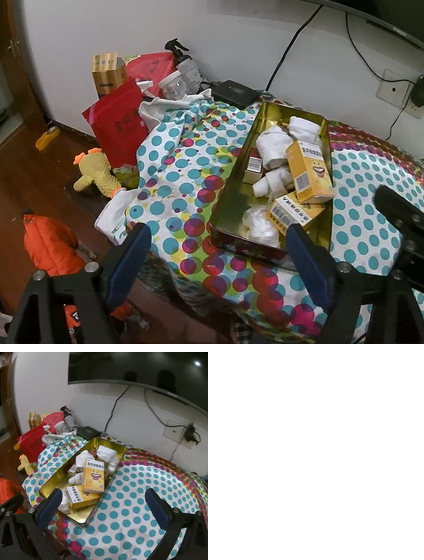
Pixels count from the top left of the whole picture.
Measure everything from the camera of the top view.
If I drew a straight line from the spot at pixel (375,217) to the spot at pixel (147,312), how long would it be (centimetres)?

83.2 cm

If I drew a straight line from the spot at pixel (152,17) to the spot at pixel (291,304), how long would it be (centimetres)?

80.6 cm

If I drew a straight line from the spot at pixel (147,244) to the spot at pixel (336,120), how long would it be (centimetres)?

59.1 cm

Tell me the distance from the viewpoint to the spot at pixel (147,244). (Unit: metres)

0.108 m

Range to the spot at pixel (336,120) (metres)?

0.501 m

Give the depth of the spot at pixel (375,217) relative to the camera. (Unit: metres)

0.287 m

